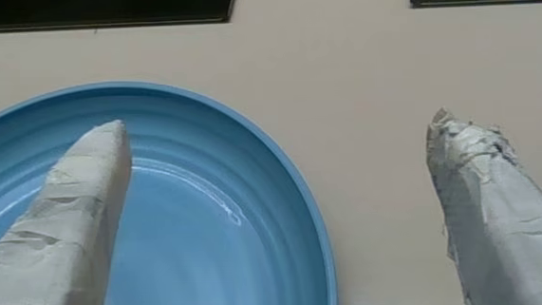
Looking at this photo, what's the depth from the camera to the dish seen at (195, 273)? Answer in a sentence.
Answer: Seen from the camera, the dish seen at (195, 273) lies at a depth of 23 centimetres.
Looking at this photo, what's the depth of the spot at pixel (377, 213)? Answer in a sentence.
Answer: Seen from the camera, the spot at pixel (377, 213) lies at a depth of 23 centimetres.
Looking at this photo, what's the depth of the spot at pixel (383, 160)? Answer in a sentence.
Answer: Seen from the camera, the spot at pixel (383, 160) lies at a depth of 24 centimetres.
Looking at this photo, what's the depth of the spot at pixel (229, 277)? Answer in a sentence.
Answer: Seen from the camera, the spot at pixel (229, 277) lies at a depth of 22 centimetres.
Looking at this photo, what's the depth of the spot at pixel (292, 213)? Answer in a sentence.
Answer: Seen from the camera, the spot at pixel (292, 213) lies at a depth of 22 centimetres.
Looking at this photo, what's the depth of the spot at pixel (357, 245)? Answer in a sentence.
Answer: Seen from the camera, the spot at pixel (357, 245) lies at a depth of 22 centimetres.
